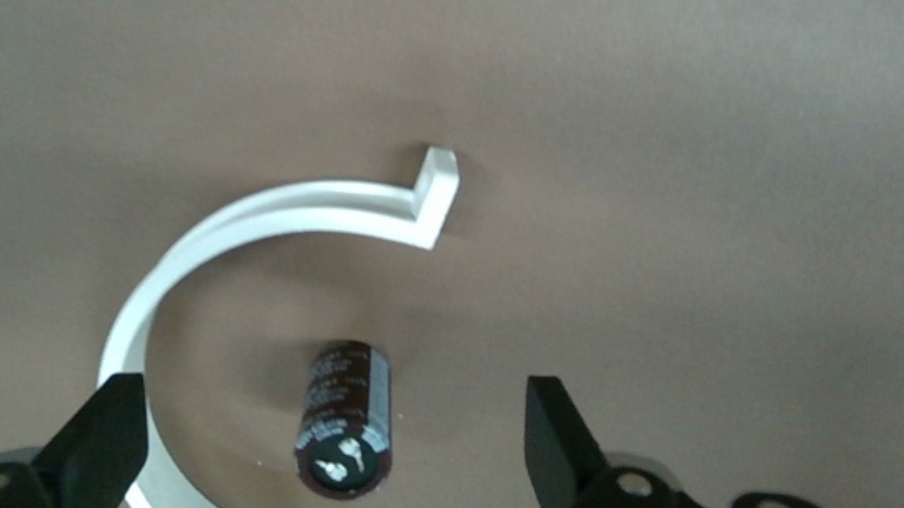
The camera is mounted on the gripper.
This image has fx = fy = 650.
the capacitor at (x=343, y=452) end-to-end length: 5.1 cm
the capacitor at (x=343, y=452) physical width: 2.6 cm
the capacitor at (x=343, y=452) camera range: 19.1 cm
